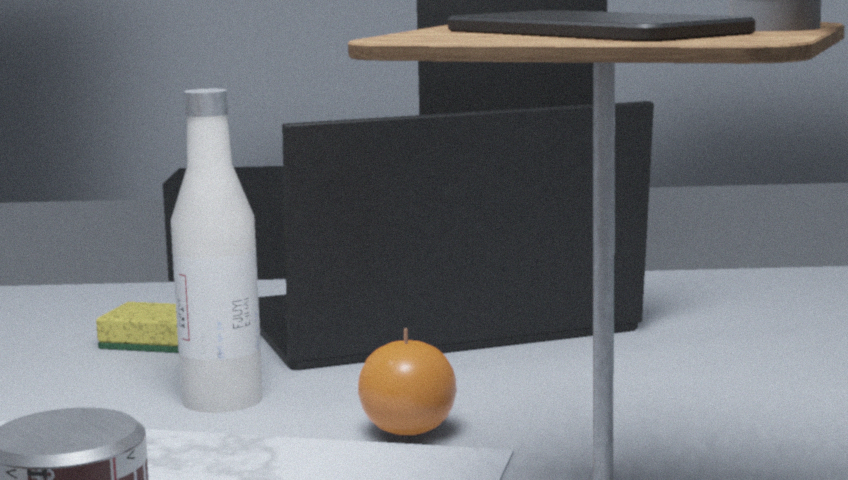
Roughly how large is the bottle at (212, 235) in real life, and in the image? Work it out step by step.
Actual span ~ 23.3 cm
Endpoints: (205, 89), (222, 412)
Span in the image = sqrt((222 - 205)**2 + (412 - 89)**2) = 323 px
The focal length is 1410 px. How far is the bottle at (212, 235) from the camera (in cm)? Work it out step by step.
Depth = focal length * actual span / span in the image = 1410 * 23.3 / 323 = 101.7 cm
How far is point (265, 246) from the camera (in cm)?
281.9
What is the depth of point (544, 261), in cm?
116.2
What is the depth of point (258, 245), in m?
2.82
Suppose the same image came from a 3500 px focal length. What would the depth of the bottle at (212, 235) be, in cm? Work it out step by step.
Depth = focal length * actual span / span in the image = 3500 * 23.3 / 323 = 252.5 cm
